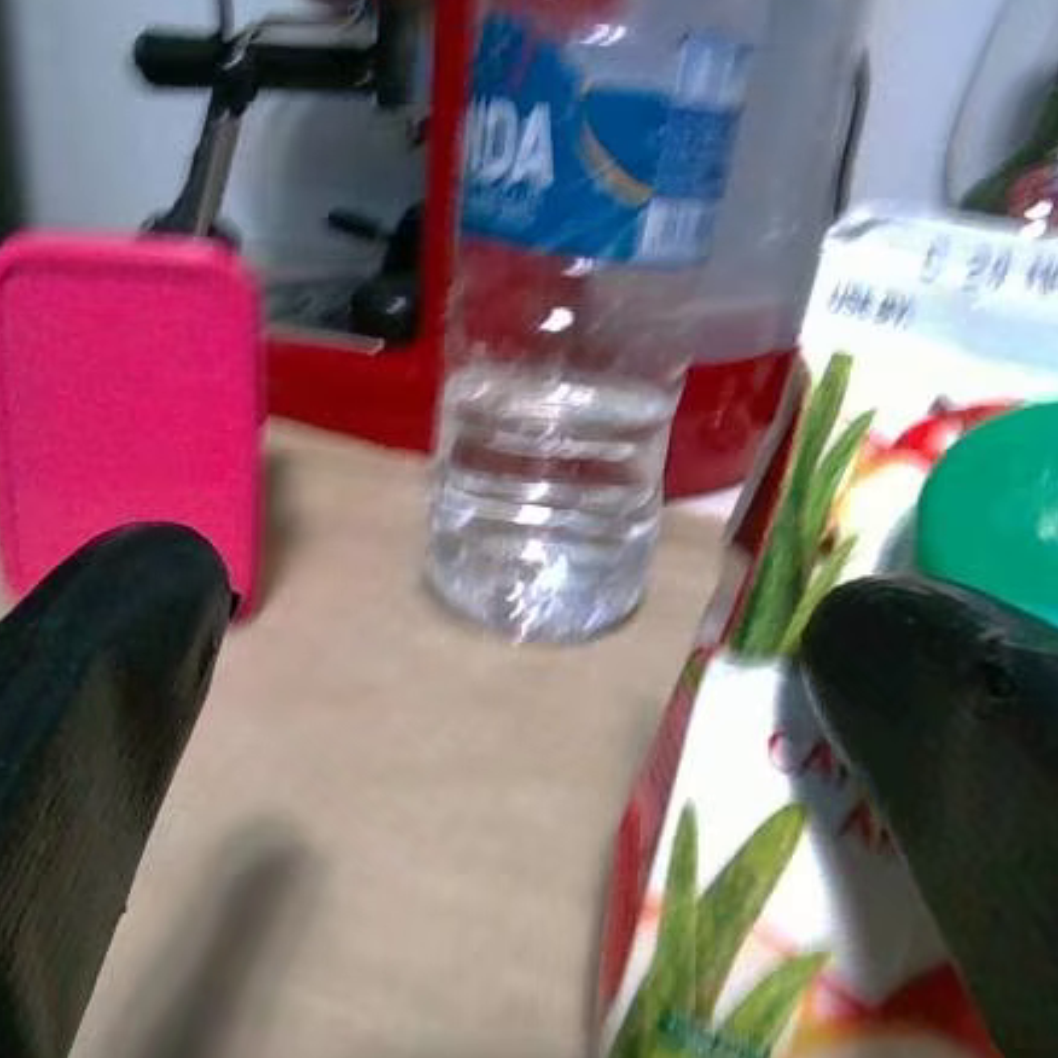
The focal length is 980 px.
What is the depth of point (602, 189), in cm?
20.5
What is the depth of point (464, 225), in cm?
22.7
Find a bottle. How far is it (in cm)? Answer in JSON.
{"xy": [614, 49], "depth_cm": 19.8}
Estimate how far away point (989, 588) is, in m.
0.098
